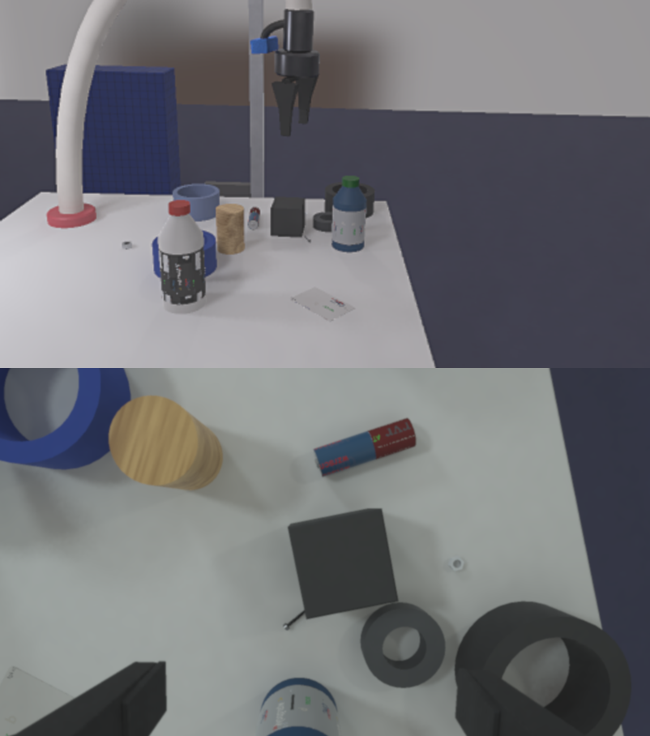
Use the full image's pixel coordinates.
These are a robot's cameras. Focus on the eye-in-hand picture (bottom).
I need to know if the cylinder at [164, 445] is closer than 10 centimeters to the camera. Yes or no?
No.
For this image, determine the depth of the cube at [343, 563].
28.0 centimeters.
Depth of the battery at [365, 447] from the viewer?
31.2 centimeters.
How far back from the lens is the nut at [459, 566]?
34.1 centimeters.
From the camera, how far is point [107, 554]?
33.2 centimeters.
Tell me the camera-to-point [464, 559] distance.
34.4 centimeters.
